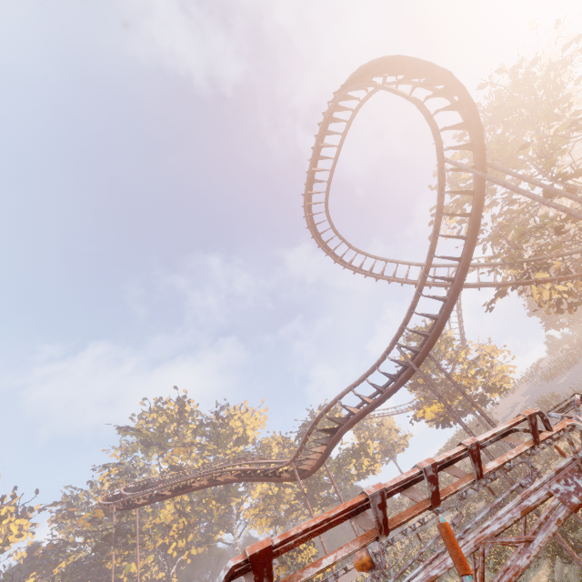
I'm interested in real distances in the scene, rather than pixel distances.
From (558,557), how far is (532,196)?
15106mm

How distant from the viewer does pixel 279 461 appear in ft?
70.7

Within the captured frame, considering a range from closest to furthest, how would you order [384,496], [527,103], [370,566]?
[384,496]
[370,566]
[527,103]

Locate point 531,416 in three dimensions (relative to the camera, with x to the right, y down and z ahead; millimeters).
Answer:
(1344, 704, 1626)

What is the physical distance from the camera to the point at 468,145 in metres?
11.1

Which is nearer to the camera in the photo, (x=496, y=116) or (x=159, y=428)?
(x=496, y=116)

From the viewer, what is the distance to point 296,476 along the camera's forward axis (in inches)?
747

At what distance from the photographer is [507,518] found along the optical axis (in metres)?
2.06

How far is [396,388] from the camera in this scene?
44.7 ft

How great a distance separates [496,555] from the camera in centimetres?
1741

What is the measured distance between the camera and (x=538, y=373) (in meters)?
54.1

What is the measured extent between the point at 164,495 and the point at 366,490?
31.5m

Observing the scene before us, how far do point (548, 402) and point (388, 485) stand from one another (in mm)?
47102

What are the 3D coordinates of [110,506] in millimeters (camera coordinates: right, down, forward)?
(-17718, 21199, 28562)

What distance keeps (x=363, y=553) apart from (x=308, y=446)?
4536 cm

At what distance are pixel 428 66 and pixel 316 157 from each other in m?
9.57

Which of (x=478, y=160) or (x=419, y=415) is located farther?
(x=419, y=415)

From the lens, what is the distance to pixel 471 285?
58.9ft

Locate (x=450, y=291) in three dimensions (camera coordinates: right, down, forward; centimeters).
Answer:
(674, 2, 1229)

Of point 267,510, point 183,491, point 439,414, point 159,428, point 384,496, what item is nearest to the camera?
point 384,496

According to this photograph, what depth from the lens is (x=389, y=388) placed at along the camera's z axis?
45.3 feet

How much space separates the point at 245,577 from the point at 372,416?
6323 cm

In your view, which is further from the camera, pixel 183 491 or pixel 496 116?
pixel 183 491
